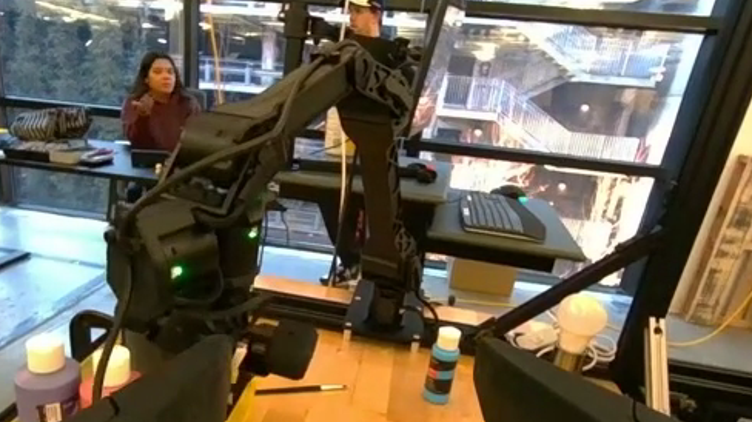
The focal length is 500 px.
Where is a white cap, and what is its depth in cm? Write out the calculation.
Location: (45, 345)
Edges: (45, 333), (45, 373)
Span in the image = 373 - 333 = 40 px
Actual span: about 3.2 cm
Distance from the camera = focal length * actual span / span in the image = 500 * 3.2 / 40 = 40.0 cm
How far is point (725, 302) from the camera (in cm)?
318.5
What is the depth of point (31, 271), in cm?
296.2
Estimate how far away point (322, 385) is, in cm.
66.3
